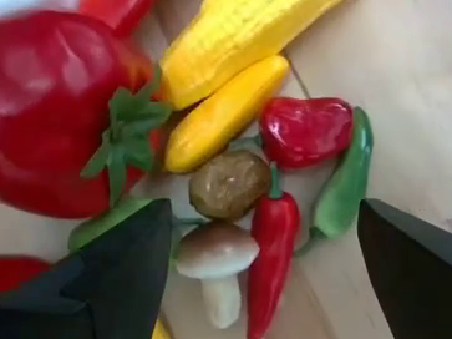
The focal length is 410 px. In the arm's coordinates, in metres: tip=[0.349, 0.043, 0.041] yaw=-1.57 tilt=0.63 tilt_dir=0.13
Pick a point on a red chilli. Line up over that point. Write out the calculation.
Red chilli: pixel (269, 247)
Where the gripper would land: (276, 230)
Gap right in the picture ≈ -0.003 m
Gap up in the picture ≈ -0.006 m
Picture right, in the arm's axes = (cos(yaw), sin(yaw)) = (cos(-1.57), sin(-1.57)) = (0.001, -1.000)
Picture up, in the arm's axes = (-sin(yaw), cos(yaw)) = (1.000, 0.001)
Move = gap right × picture right + gap up × picture up = -0.003 × (0.001, -1.000) + (-0.006) × (1.000, 0.001) = (-0.006, 0.003) m
Goal = tip + move = (0.349, 0.043) + (-0.006, 0.003) = (0.343, 0.046) m
Distance to move = √((-0.006)² + 0.003²) = 0.007 m
Lined up already (within 0.02 m)? 0.007 < 0.02, so yes
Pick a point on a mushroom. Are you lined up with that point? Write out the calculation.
Mushroom: pixel (213, 261)
Where the gripper would land: (276, 230)
Gap right in the picture ≈ -0.021 m
Gap up in the picture ≈ -0.011 m
Picture right, in the arm's axes = (cos(yaw), sin(yaw)) = (cos(-1.57), sin(-1.57)) = (0.001, -1.000)
Picture up, in the arm's axes = (-sin(yaw), cos(yaw)) = (1.000, 0.001)
Move = gap right × picture right + gap up × picture up = -0.021 × (0.001, -1.000) + (-0.011) × (1.000, 0.001) = (-0.011, 0.021) m
Goal = tip + move = (0.349, 0.043) + (-0.011, 0.021) = (0.338, 0.064) m
Distance to move = √((-0.011)² + 0.021²) = 0.024 m
Lined up (within 0.02 m)? 0.024 ≥ 0.02, so no
